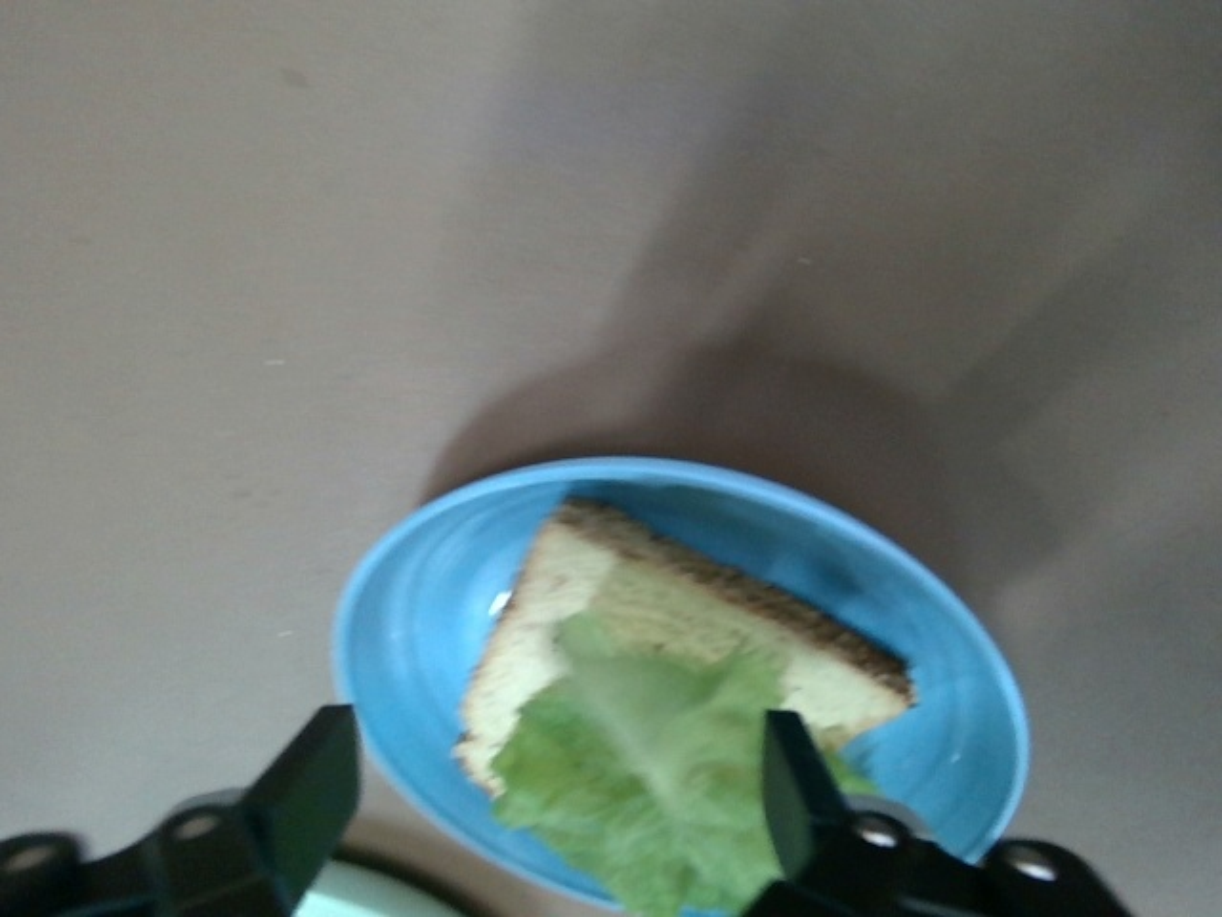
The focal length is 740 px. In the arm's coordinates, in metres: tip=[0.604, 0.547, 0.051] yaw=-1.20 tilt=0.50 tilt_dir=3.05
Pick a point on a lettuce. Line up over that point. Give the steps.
Lettuce: pixel (631, 763)
Spot straight below the gripper: (603, 620)
Gap right in the picture ≈ 0.009 m
Gap up in the picture ≈ -0.039 m
Picture right, in the arm's axes = (cos(yaw), sin(yaw)) = (cos(-1.20), sin(-1.20)) = (0.362, -0.932)
Picture up, in the arm's axes = (-sin(yaw), cos(yaw)) = (0.932, 0.362)
Move = gap right × picture right + gap up × picture up = 0.009 × (0.362, -0.932) + (-0.039) × (0.932, 0.362) = (-0.033, -0.023) m
Target = tip + move = (0.604, 0.547) + (-0.033, -0.023) = (0.571, 0.524) m
Distance to move = √((-0.033)² + (-0.023)²) = 0.040 m
Lined up already (within 0.02 m)? 0.040 ≥ 0.02, so no
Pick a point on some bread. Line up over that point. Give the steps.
Bread: pixel (673, 600)
Spot straight below the gripper: (603, 620)
Gap right in the picture ≈ 0.017 m
Gap up in the picture ≈ 0.007 m
Picture right, in the arm's axes = (cos(yaw), sin(yaw)) = (cos(-1.20), sin(-1.20)) = (0.362, -0.932)
Picture up, in the arm's axes = (-sin(yaw), cos(yaw)) = (0.932, 0.362)
Move = gap right × picture right + gap up × picture up = 0.017 × (0.362, -0.932) + 0.007 × (0.932, 0.362) = (0.013, -0.013) m
Target = tip + move = (0.604, 0.547) + (0.013, -0.013) = (0.617, 0.534) m
Distance to move = √(0.013² + (-0.013)²) = 0.018 m
Lined up already (within 0.02 m)? 0.018 < 0.02, so yes
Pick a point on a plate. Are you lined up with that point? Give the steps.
Plate: pixel (426, 593)
Spot straight below the gripper: (603, 620)
Gap right in the picture ≈ -0.057 m
Gap up in the picture ≈ -0.011 m, after correcting for the viewing angle (in raw pixels, the point is above the landing spot)
Picture right, in the arm's axes = (cos(yaw), sin(yaw)) = (cos(-1.20), sin(-1.20)) = (0.362, -0.932)
Picture up, in the arm's axes = (-sin(yaw), cos(yaw)) = (0.932, 0.362)
Move = gap right × picture right + gap up × picture up = -0.057 × (0.362, -0.932) + (-0.011) × (0.932, 0.362) = (-0.031, 0.049) m
Target = tip + move = (0.604, 0.547) + (-0.031, 0.049) = (0.573, 0.596) m
Distance to move = √((-0.031)² + 0.049²) = 0.058 m
Lined up (within 0.02 m)? 0.058 ≥ 0.02, so no
